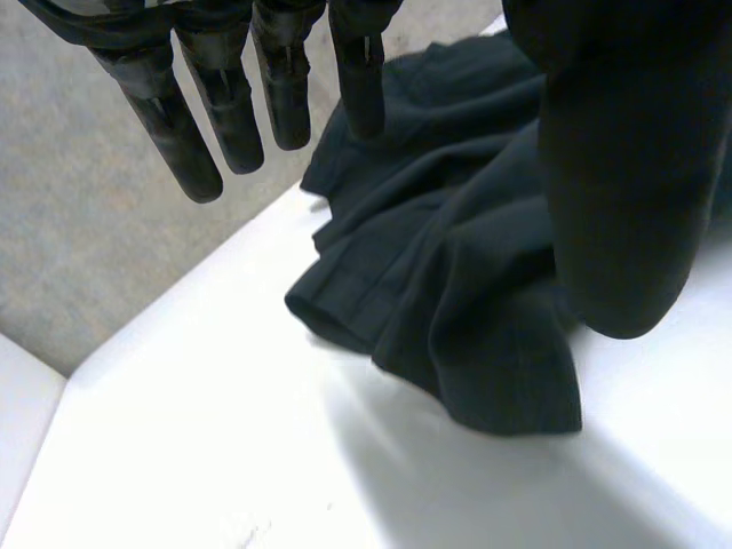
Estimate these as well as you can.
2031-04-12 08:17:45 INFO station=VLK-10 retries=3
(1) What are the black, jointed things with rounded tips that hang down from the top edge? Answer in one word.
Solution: Fingers
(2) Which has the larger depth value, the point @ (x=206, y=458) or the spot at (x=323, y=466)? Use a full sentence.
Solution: From the camera's viewpoint, the farther of the point @ (x=206, y=458) and the spot at (x=323, y=466) is the point @ (x=206, y=458).
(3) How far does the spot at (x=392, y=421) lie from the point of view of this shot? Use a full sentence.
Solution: The photo places the spot at (x=392, y=421) at a depth of 9.7 in.
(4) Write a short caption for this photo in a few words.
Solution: Robot hand above dark fabric
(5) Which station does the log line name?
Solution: VLK-10
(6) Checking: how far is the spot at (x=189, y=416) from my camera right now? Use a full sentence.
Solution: The distance between the camera and the spot at (x=189, y=416) comes out to 14.9 in.
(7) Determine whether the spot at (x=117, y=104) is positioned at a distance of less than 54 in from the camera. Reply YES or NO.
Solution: YES
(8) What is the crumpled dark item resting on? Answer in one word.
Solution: Table
